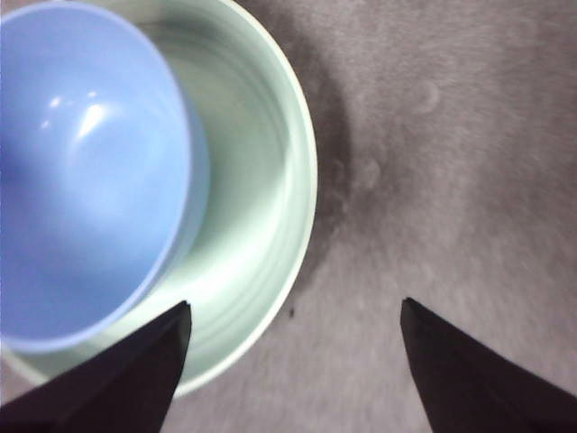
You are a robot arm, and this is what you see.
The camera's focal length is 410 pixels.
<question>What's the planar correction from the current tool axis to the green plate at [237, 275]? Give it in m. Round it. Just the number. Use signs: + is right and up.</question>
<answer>(-0.03, -0.03)</answer>
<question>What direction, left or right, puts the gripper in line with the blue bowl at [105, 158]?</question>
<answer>left</answer>
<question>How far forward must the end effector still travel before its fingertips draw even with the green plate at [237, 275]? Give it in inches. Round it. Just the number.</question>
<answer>3</answer>
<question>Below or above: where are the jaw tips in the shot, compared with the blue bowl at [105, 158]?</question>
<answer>below</answer>
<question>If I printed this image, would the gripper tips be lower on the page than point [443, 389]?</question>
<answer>no</answer>
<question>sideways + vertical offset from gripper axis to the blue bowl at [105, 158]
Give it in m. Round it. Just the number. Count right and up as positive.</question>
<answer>(-0.10, 0.02)</answer>
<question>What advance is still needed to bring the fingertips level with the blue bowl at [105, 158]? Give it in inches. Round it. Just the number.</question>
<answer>4</answer>
